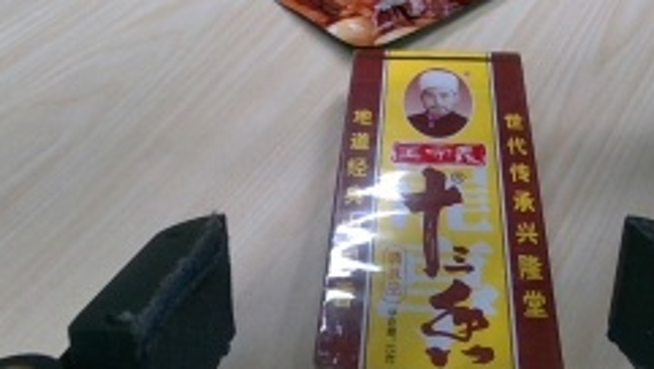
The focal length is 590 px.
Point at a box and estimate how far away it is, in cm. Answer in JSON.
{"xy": [438, 335], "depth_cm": 14.1}
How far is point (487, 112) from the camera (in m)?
0.19
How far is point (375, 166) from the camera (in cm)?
17.3
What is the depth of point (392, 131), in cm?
18.2
